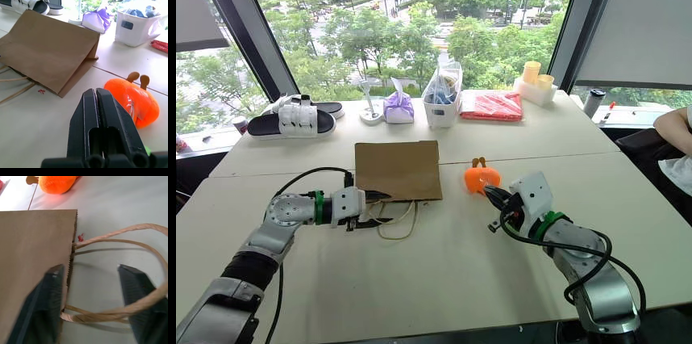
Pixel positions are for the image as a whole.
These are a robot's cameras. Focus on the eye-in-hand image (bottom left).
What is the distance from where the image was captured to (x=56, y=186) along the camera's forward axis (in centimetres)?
24.8

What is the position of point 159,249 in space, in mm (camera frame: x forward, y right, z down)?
(139, 74, -10)

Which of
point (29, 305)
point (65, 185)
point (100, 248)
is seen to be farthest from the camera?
point (65, 185)

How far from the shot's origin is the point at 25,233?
15.5 centimetres

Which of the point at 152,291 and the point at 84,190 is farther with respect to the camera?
the point at 84,190

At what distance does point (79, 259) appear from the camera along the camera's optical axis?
0.165 meters

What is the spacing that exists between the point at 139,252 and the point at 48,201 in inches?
9.00

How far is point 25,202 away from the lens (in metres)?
0.338

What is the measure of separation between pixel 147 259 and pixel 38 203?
0.270 meters

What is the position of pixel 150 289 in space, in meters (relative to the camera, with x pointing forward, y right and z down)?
(0.070, 0.033, 0.015)

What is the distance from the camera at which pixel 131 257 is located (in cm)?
14.7

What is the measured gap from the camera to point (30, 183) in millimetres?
271

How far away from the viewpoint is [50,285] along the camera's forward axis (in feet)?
0.233

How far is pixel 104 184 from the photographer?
9.38 inches

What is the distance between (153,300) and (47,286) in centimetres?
5.1

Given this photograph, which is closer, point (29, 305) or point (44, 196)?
point (29, 305)
